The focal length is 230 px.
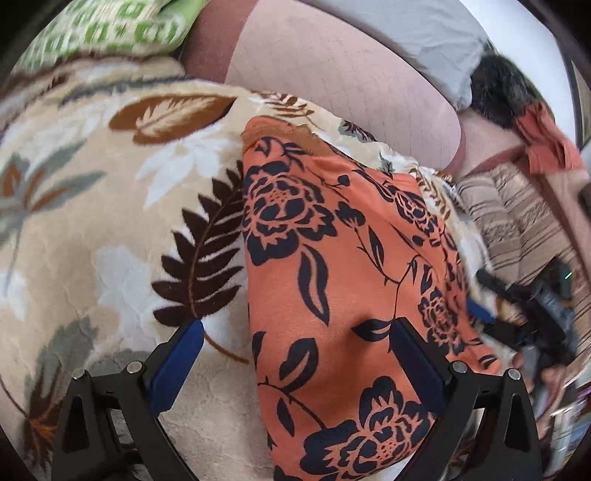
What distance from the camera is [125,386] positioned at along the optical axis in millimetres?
51

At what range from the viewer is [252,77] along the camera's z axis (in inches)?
11.94

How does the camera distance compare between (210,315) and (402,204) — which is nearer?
(210,315)

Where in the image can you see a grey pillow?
[406,29]

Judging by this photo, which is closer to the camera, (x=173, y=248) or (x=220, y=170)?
(x=173, y=248)

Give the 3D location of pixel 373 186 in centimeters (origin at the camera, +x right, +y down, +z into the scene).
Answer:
(7.1, -6.0, 18.8)

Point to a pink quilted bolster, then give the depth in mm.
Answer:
[351,81], 336 mm

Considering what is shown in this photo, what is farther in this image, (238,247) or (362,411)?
(238,247)

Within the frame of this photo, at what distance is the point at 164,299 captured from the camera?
12.3cm

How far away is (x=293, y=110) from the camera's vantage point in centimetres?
30.5

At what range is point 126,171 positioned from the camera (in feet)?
0.467

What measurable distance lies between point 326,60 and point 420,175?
304 mm

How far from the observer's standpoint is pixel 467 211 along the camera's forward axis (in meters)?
0.512

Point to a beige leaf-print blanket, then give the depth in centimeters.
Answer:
(110, 240), 11.7 centimeters

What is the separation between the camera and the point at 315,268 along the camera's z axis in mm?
112

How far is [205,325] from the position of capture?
0.424 feet

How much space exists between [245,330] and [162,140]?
0.187 m

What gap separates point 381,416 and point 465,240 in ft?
1.437

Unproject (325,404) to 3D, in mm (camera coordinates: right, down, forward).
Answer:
(14, 69, 87)

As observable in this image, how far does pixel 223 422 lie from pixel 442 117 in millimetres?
718

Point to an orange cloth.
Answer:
(546,140)

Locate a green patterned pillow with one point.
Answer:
(110, 29)
